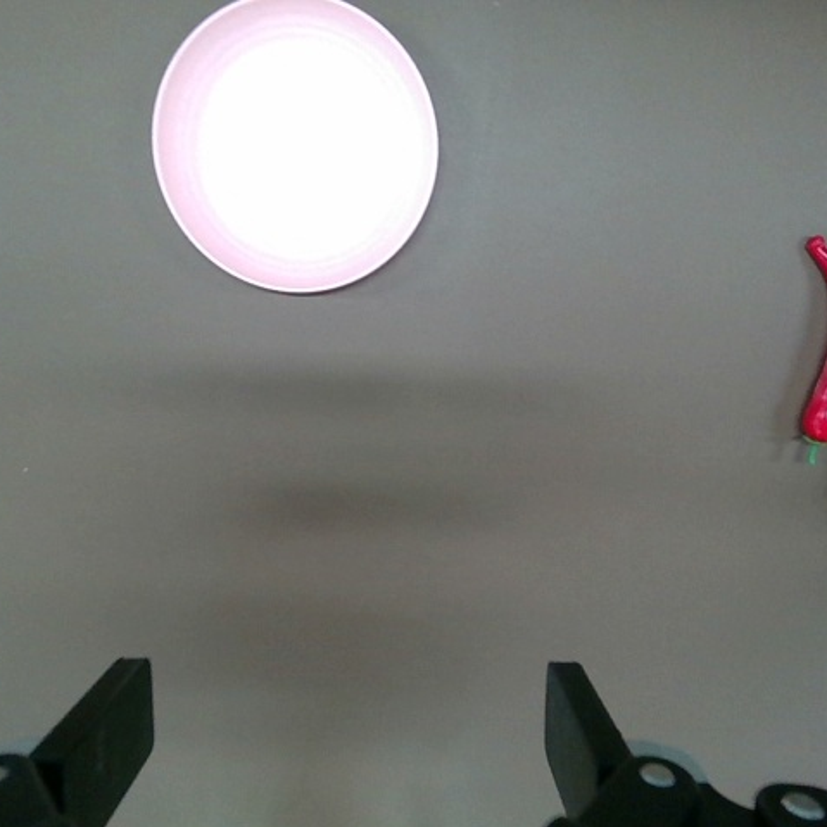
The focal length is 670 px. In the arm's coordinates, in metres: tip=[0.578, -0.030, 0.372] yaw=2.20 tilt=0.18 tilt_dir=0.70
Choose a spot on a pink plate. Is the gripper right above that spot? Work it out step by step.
Pink plate: pixel (294, 142)
Spot straight below the gripper: (374, 373)
Error right in the image ≈ -0.053 m
Error up in the image ≈ 0.171 m
Image right, in the arm's axes = (cos(yaw), sin(yaw)) = (cos(2.20), sin(2.20)) = (-0.589, 0.808)
Image up, in the arm's axes = (-sin(yaw), cos(yaw)) = (-0.808, -0.589)
Move = error right × image right + error up × image up = -0.053 × (-0.589, 0.808) + 0.171 × (-0.808, -0.589) = (-0.107, -0.144) m
Goal = tip + move = (0.578, -0.030) + (-0.107, -0.144) = (0.471, -0.174) m
Distance to move = √((-0.107)² + (-0.144)²) = 0.179 m
Lined up (within 0.02 m)? 0.179 ≥ 0.02, so no
